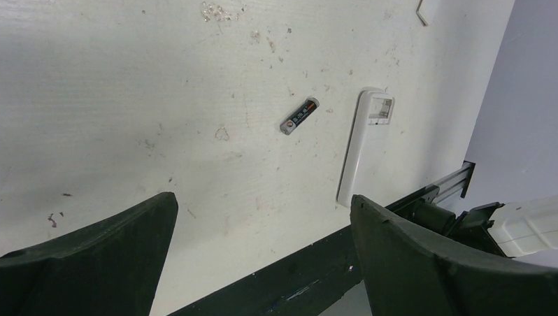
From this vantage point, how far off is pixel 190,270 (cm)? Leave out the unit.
24.0

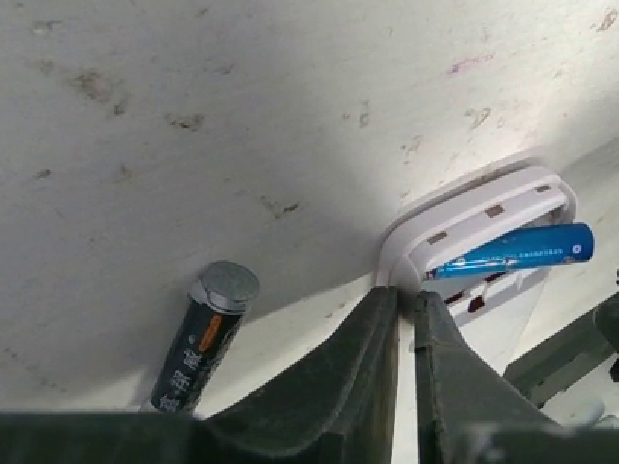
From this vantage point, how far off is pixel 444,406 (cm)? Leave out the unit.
7.9

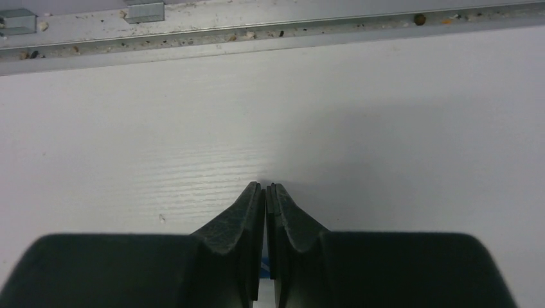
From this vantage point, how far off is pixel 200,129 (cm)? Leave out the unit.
15.4

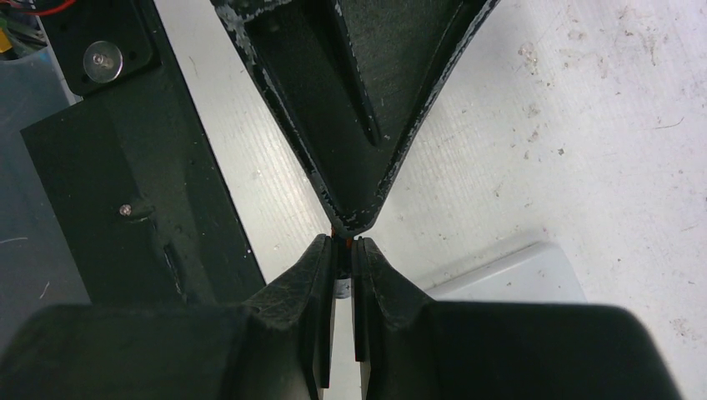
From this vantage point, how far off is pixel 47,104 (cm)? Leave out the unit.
27.0

